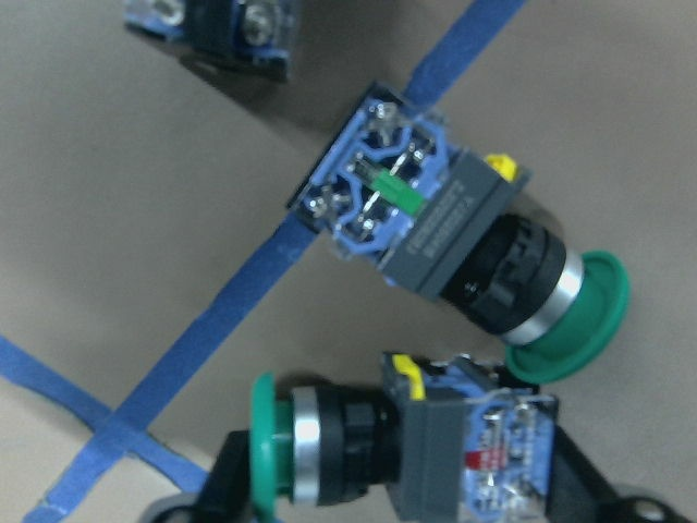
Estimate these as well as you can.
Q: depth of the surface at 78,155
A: Around 125 millimetres.
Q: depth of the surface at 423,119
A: Around 105 millimetres.
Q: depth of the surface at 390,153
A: Around 106 millimetres.
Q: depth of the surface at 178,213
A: Around 131 millimetres.
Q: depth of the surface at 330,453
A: Around 117 millimetres.
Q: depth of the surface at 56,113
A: Around 122 millimetres.
